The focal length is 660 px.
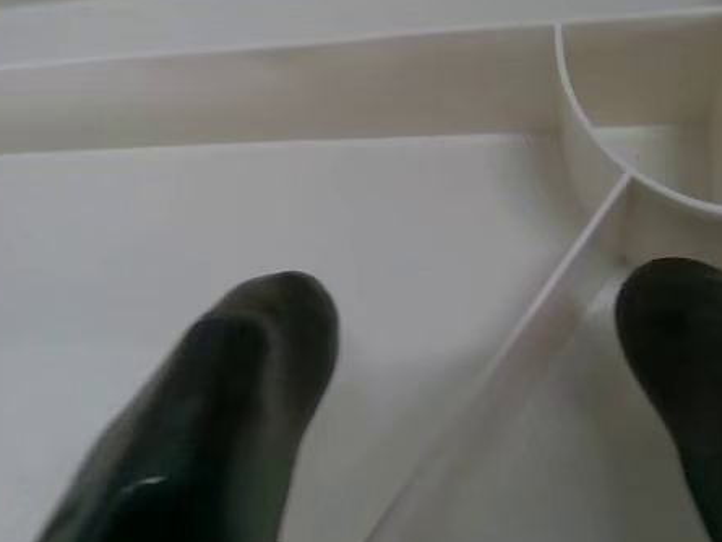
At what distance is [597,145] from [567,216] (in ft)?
0.068

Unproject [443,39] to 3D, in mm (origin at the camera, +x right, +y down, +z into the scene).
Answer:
(15, -42, 117)

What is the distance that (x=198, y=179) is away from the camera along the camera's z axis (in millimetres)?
161

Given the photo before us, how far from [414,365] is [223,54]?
7.2 cm

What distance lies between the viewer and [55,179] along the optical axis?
17.7 cm

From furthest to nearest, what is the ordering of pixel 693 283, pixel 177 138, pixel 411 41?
pixel 177 138 → pixel 411 41 → pixel 693 283

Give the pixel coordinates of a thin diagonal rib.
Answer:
(508, 398)

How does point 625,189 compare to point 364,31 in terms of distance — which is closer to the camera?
point 625,189

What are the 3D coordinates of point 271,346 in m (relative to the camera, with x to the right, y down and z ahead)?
(-0.010, 0.008, 0.076)

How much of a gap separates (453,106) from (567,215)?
0.105ft

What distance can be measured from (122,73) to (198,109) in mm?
17

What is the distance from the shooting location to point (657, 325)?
8.6 cm

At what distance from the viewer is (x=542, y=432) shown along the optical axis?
0.109m

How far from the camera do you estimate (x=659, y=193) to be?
0.323 ft

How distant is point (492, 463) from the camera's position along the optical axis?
0.110m

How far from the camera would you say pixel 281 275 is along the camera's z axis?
99 millimetres

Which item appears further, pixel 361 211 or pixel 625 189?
pixel 361 211

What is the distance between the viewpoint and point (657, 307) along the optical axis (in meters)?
0.087
